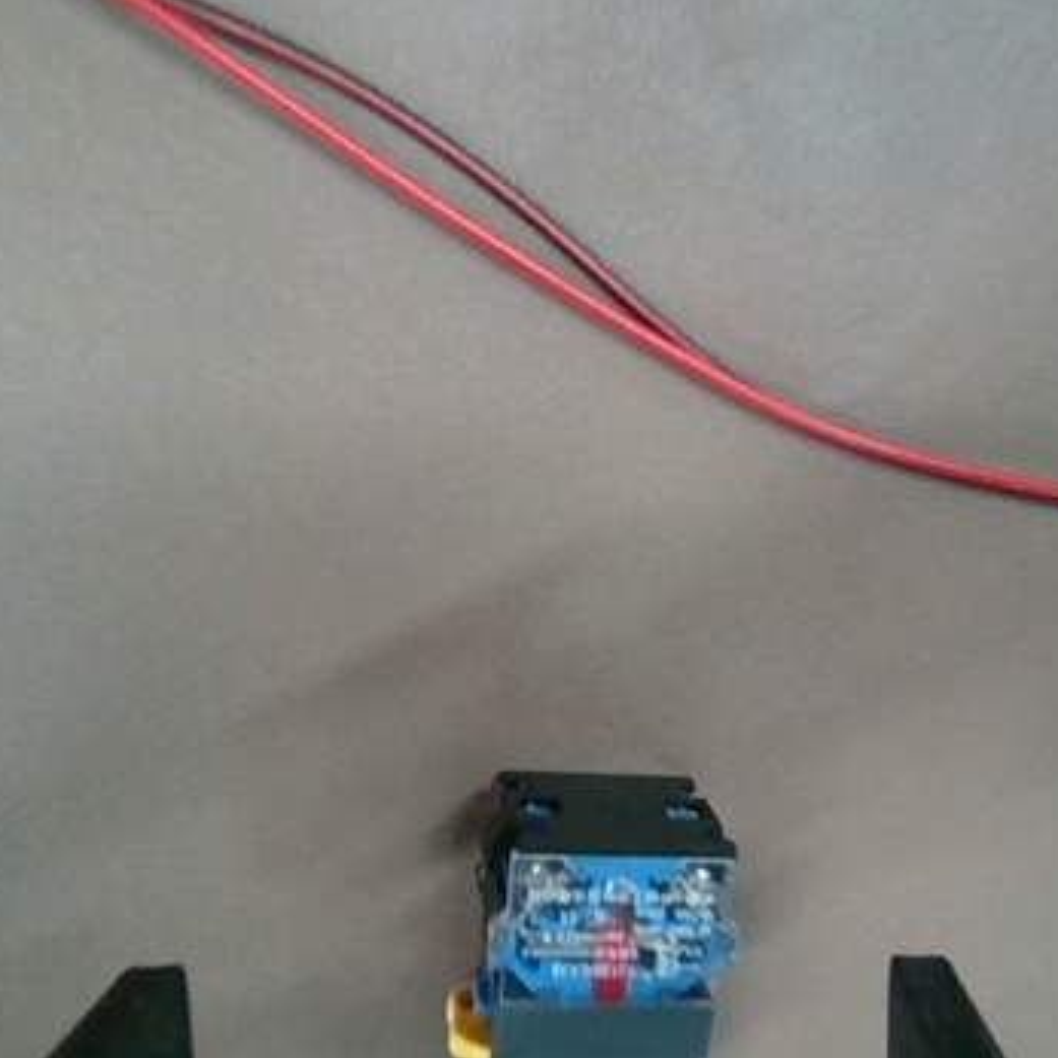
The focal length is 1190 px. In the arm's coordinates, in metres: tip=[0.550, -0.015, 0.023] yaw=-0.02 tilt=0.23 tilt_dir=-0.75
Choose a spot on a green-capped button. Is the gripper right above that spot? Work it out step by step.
Green-capped button: pixel (599, 971)
Where the gripper would land: (543, 961)
Gap right in the image ≈ 0.008 m
Gap up in the image ≈ -0.003 m
Image right, in the arm's axes = (cos(yaw), sin(yaw)) = (cos(-0.02), sin(-0.02)) = (1.000, -0.020)
Image up, in the arm's axes = (-sin(yaw), cos(yaw)) = (0.020, 1.000)
Move = gap right × image right + gap up × image up = 0.008 × (1.000, -0.020) + (-0.003) × (0.020, 1.000) = (0.008, -0.003) m
New position = tip + move = (0.550, -0.015) + (0.008, -0.003) = (0.558, -0.018) m
Length of the move = √(0.008² + (-0.003)²) = 0.009 m
Lined up (within 0.02 m)? 0.009 < 0.02, so yes
